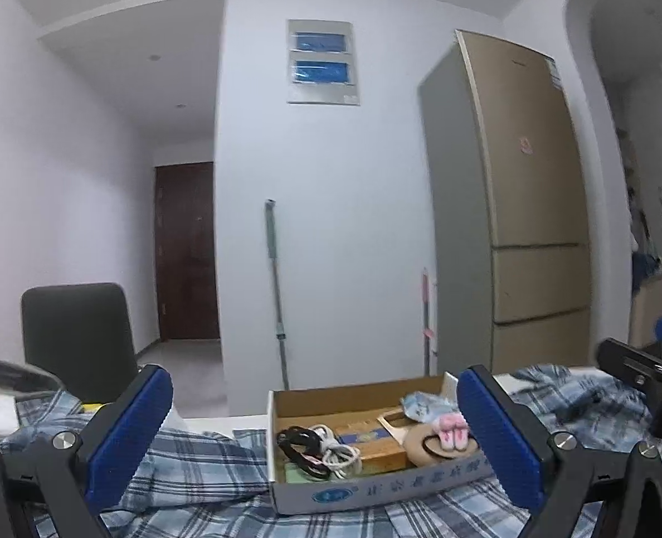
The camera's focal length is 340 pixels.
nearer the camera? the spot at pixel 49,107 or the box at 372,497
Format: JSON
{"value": "box at 372,497"}
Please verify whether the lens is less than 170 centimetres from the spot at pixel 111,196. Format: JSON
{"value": false}
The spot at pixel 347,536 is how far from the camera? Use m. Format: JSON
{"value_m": 0.203}
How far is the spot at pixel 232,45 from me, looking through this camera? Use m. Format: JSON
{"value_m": 1.336}
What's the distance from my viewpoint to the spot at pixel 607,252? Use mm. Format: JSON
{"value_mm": 1184}
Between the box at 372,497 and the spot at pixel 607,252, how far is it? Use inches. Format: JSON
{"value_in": 62.0}
